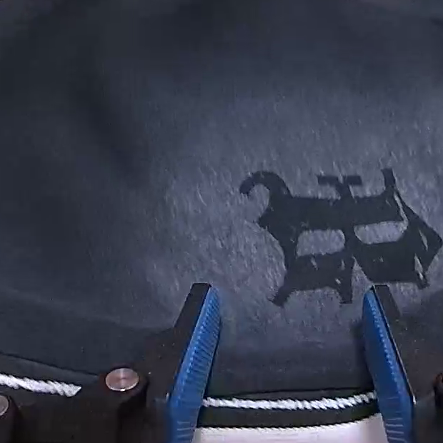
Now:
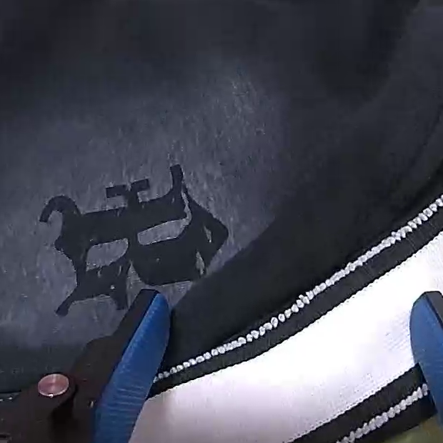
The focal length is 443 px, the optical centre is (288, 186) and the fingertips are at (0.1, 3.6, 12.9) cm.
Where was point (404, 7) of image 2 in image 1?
out of view
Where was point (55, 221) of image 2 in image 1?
[259, 196]
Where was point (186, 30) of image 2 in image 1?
[381, 40]
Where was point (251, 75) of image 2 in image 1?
out of view
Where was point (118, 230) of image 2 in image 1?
[333, 221]
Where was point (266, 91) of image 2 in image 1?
out of view
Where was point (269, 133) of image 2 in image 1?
out of view
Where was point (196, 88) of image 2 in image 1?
[400, 100]
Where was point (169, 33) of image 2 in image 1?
[365, 37]
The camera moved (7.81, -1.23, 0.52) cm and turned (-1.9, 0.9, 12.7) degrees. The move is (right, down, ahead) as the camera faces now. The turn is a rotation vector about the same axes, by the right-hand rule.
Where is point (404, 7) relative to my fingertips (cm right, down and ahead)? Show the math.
Match in image 1: out of view, so can't triangulate
Depth by eye ≈ 18.3 cm
Right of the camera ≈ 5.2 cm
Down from the camera ≈ -8.0 cm
From the fingertips = (right, down, depth) - fingertips = (5.2, -8.0, 18.3) - (0.1, 3.6, 12.9) = (5.1, -11.6, 5.4) cm
Between the fingers? no
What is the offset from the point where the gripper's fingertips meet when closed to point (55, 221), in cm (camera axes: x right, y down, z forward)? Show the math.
Match in image 1: (259, 196)
Lens distortion: too large to triangulate
Depth by eye ≈ 15.4 cm
Right of the camera ≈ -9.0 cm
Down from the camera ≈ 1.4 cm
From the fingertips = (right, down, depth) - fingertips = (-9.0, 1.4, 15.4) - (0.1, 3.6, 12.9) = (-9.1, -2.2, 2.5) cm
Between the fingers? no
